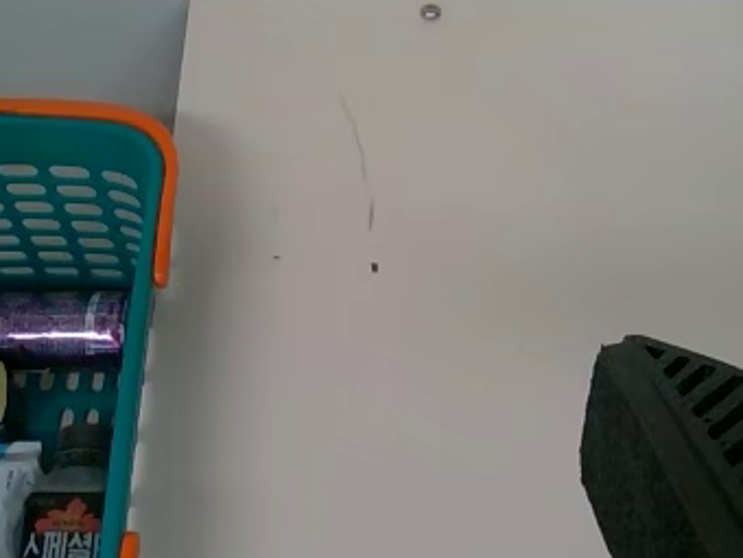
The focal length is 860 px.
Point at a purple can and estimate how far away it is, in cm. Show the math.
Position in the image: (33, 331)
Edge pixels: (16, 294), (16, 366)
Span in pixels = 366 − 294 = 72 px
Physical span ≈ 5.0 cm
Distance = focal length × physical span ÷ span in pixels = 860 × 5.0 ÷ 72 = 59.7 cm
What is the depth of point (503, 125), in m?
0.558
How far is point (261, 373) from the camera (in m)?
0.476
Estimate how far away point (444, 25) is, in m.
0.599
